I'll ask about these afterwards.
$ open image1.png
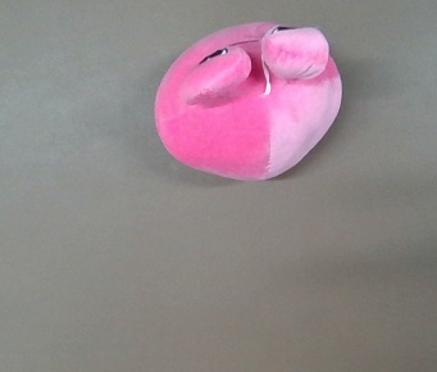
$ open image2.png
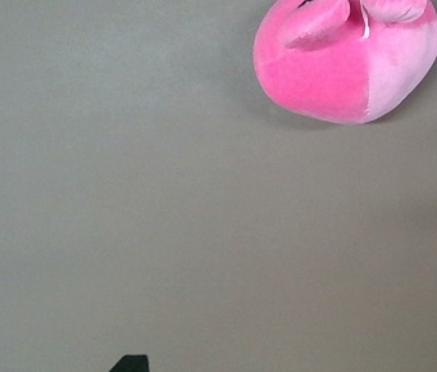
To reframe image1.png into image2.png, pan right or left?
left
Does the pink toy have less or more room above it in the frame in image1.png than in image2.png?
more
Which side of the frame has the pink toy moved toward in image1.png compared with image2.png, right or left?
left
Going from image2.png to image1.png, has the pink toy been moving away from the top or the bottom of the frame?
the top
